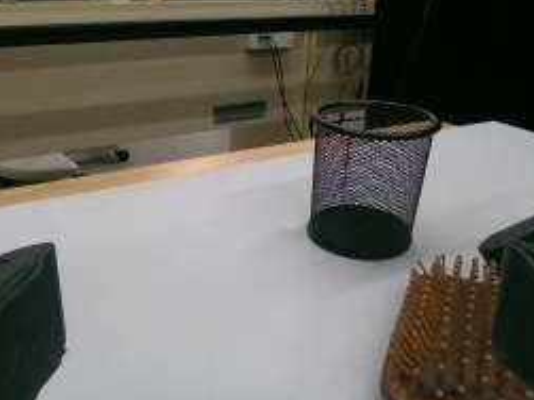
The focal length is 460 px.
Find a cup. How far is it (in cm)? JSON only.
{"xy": [373, 135], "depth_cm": 29.7}
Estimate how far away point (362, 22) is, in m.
1.368
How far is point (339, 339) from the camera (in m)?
0.266
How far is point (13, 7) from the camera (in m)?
1.186
